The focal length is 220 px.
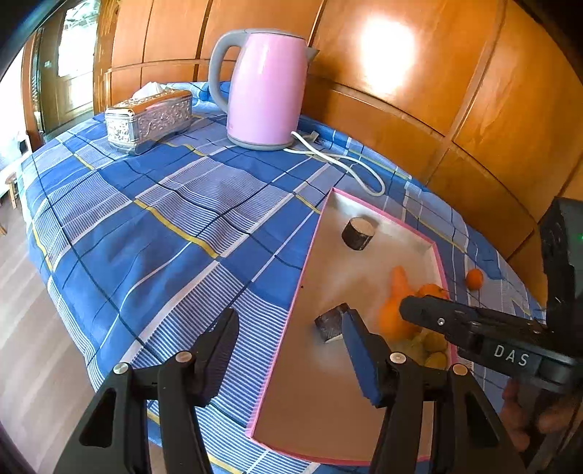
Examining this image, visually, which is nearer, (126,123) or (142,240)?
(142,240)

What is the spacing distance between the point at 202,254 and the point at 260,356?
11.3 centimetres

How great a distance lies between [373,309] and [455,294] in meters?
0.193

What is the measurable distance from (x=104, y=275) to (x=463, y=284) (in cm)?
51.4

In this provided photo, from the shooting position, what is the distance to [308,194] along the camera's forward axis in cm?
32.5

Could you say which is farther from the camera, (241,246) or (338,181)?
(338,181)

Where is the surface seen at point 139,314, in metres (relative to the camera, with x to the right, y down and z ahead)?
(-0.124, 0.050, 0.151)

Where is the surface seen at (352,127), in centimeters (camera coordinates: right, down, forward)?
(15.4, -30.9, 47.1)

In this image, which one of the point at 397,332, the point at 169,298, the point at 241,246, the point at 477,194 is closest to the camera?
the point at 169,298

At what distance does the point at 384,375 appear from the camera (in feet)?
0.222

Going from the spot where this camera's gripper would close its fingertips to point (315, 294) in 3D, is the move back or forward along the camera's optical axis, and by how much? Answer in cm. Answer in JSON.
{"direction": "forward", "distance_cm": 8.3}

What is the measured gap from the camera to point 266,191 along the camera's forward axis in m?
0.308

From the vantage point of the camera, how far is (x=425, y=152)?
0.426 m

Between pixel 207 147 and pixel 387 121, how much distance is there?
40.3 cm

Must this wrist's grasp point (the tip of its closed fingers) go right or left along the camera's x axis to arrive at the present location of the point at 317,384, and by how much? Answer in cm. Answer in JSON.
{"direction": "right", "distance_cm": 2.3}

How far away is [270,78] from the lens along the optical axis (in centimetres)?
29.6

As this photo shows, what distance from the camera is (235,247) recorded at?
0.230 m

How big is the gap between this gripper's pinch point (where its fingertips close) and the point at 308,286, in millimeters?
88

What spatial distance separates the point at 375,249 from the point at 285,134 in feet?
0.909

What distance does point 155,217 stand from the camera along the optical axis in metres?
0.230

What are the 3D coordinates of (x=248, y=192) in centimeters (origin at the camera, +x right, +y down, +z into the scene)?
(-5.7, -8.6, 30.0)

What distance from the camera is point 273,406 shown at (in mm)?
138

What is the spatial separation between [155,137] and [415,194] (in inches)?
23.23

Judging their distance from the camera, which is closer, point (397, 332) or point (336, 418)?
point (336, 418)

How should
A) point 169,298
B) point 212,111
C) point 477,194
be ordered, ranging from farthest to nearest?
point 212,111, point 477,194, point 169,298

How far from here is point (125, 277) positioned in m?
0.169

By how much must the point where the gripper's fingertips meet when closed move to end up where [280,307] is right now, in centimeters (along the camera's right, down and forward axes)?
(-0.8, 1.5, 7.2)
